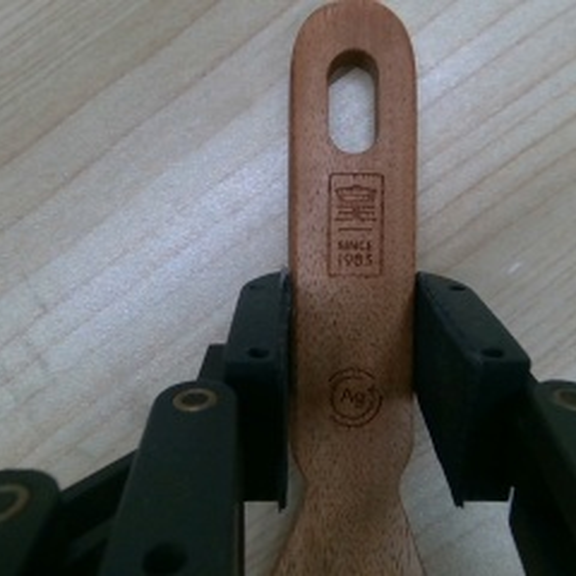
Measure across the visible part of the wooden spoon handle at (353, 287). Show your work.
True span ≈ 2.0 cm
Opposite edges: (295, 288), (411, 287)
Apparent span = √((411 - 295)² + (288 - 287)²) = 116 px
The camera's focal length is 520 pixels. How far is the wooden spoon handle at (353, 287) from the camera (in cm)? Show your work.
Distance = focal length × true span / apparent span = 520 × 2.0 / 116 = 9.0 cm
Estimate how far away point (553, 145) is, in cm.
11.0
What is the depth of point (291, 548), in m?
0.09
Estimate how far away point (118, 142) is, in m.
0.11
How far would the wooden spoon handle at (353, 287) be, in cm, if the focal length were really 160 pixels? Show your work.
Distance = focal length × true span / apparent span = 160 × 2.0 / 116 = 2.8 cm
